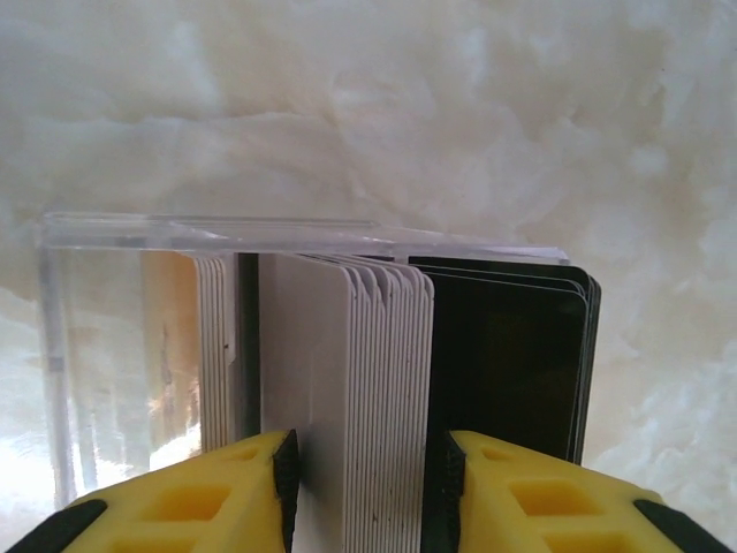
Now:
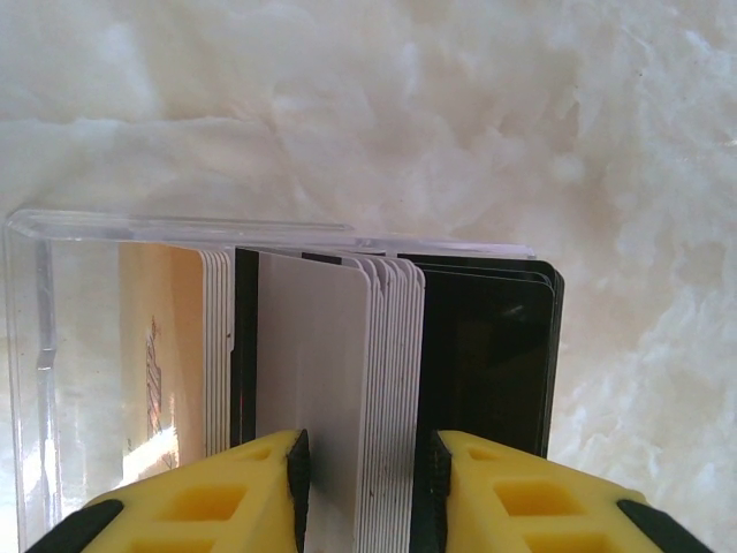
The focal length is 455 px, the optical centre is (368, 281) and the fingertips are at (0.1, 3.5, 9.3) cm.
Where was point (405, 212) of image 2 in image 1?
[467, 208]
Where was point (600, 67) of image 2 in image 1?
[692, 46]
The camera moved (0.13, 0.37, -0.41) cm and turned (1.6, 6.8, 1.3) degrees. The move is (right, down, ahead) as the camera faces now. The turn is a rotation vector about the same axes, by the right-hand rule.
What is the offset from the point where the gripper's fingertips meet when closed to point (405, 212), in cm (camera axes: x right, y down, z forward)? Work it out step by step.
In image 1: (467, 208)
Lens distortion: small, but the shift is too small to rely on once the turn is undone
Estimated depth ≈ 16.0 cm
Right of the camera = (x - centre x) · depth / focal length = (405 - 368) · 16.0 / 455 = 1.3 cm
Down from the camera = (y - centre y) · depth / focal length = (212 - 281) · 16.0 / 455 = -2.4 cm
From the fingertips = (right, down, depth) - fingertips = (1.3, -2.4, 16.0) - (0.1, 3.5, 9.3) = (1.2, -5.9, 6.7) cm
If I closed now, would that point be between the fingertips? no
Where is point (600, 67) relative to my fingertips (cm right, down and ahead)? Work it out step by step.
In image 1: (692, 46)
Lens distortion: small
Corrected for the turn = (692, 46) rotated by (-1.6, -6.8, -1.3) degrees = (608, 72)
Shift in x = 608 - 600 = 8 px, too small to triangulate
Estimated depth ≈ 18.5 cm
Right of the camera ≈ 9.6 cm
Down from the camera ≈ -8.8 cm
From the fingertips = (right, down, depth) - fingertips = (9.6, -8.8, 18.5) - (0.1, 3.5, 9.3) = (9.5, -12.3, 9.2) cm
If I closed now, would that point be between the fingertips? no
